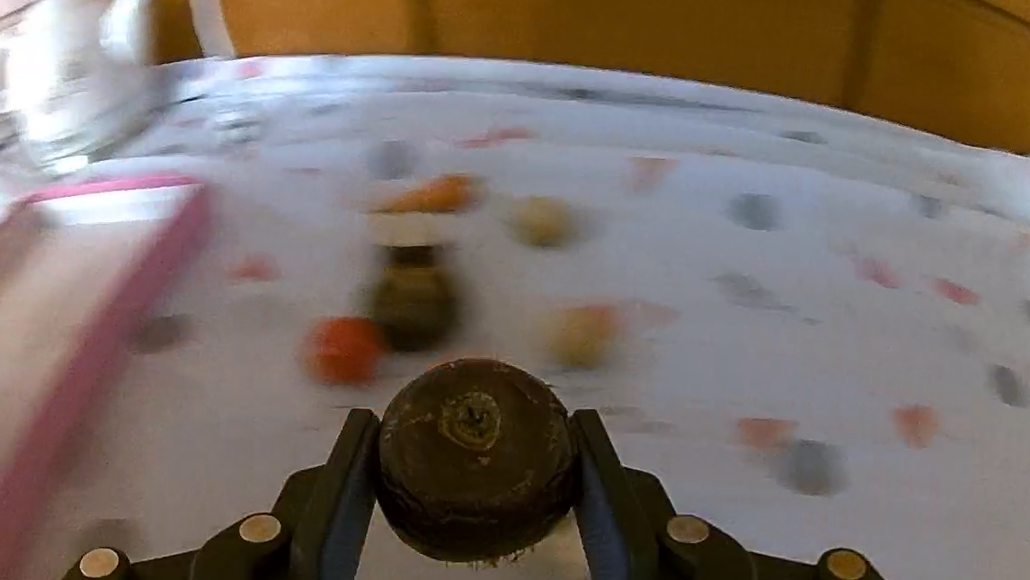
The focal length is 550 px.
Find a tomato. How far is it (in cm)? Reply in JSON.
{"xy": [341, 355], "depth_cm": 22.0}
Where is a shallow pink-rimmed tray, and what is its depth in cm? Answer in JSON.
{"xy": [102, 274], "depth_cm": 28.6}
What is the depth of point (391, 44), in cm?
47.1
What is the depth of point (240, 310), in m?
0.262
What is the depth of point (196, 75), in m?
0.488
